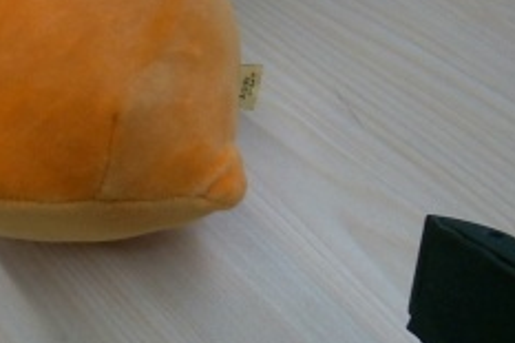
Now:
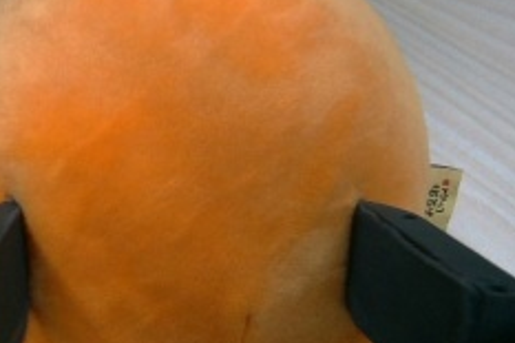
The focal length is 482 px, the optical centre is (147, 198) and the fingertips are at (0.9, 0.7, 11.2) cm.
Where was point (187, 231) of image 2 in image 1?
[70, 48]
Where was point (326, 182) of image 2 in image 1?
[166, 30]
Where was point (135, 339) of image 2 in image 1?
[33, 135]
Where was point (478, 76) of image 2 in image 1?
[289, 27]
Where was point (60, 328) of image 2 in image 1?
out of view
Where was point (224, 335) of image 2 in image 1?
[98, 129]
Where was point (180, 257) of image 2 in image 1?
[65, 68]
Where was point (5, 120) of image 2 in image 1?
out of view
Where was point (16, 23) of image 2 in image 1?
out of view
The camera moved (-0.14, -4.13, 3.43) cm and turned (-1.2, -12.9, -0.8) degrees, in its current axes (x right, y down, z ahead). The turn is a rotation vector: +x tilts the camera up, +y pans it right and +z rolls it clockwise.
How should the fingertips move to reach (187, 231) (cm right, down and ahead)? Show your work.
Same point in image 1: (70, 48)
Lens distortion: small
Without the rotation = (70, 48) rotated by (1.2, 12.9, 0.8) degrees = (181, 38)
Parallax in y = 38 − 231 = -193 px
Pixels from centre = 38 − 198 = -160 px
Depth = (focal length × move down − pixels from centre × move ahead) ÷ parallax = (482 × (-4.13) − (-160) × 3.43) ÷ (-193) = (-1990.66 − (-548.8)) ÷ (-193) = -1441.86 ÷ (-193) = 7.5 cm
Right of the camera = (x − centre x) × depth ÷ focal length = (187 − 147) × 7.5 ÷ 482 = 0.6 cm
Down from the camera = (y − centre y) × depth ÷ focal length = (231 − 198) × 7.5 ÷ 482 = 0.5 cm
Offset = (right, down, depth) − fingertips = (0.6, 0.5, 7.5) − (0.9, 0.7, 11.2) = (-0.3, -0.2, -3.7) cm
Would closing now pinch that exact spot? maybe
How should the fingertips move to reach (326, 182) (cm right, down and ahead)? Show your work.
Same point in image 1: (166, 30)
Lens distortion: small
Without the rotation = (166, 30) rotated by (1.2, 12.9, 0.8) degrees = (281, 13)
Parallax in y = 13 − 182 = -169 px
Pixels from centre = 13 − 198 = -185 px
Depth = (focal length × move down − pixels from centre × move ahead) ÷ parallax = (482 × (-4.13) − (-185) × 3.43) ÷ (-169) = (-1990.66 − (-634.55)) ÷ (-169) = -1356.11 ÷ (-169) = 8.0 cm
Right of the camera = (x − centre x) × depth ÷ focal length = (326 − 147) × 8.0 ÷ 482 = 3.0 cm
Down from the camera = (y − centre y) × depth ÷ focal length = (182 − 198) × 8.0 ÷ 482 = -0.3 cm
Offset = (right, down, depth) − fingertips = (3.0, -0.3, 8.0) − (0.9, 0.7, 11.2) = (2.1, -1.0, -3.2) cm
Would closing now pinch that exact spot? no
